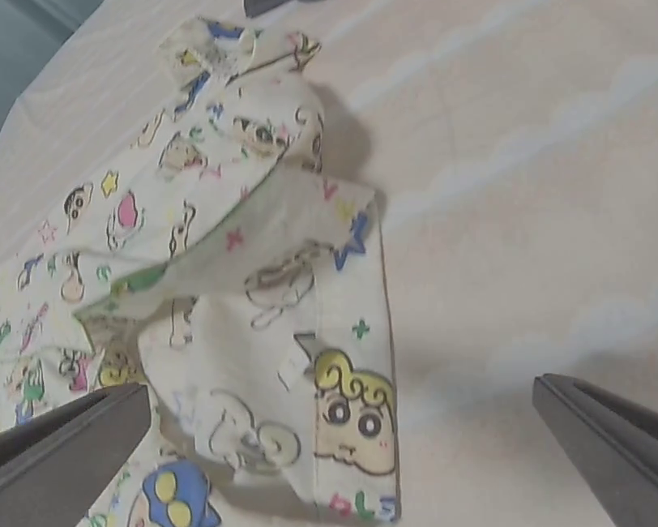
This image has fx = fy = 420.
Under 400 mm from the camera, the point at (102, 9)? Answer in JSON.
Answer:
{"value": false}
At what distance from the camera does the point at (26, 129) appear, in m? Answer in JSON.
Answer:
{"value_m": 0.789}
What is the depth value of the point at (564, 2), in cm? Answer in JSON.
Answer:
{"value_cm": 16.0}
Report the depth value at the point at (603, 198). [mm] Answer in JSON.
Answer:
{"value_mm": 130}
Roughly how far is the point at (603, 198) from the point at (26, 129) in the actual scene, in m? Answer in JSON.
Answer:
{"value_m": 1.061}
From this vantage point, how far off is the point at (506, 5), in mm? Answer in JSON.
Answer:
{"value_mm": 180}
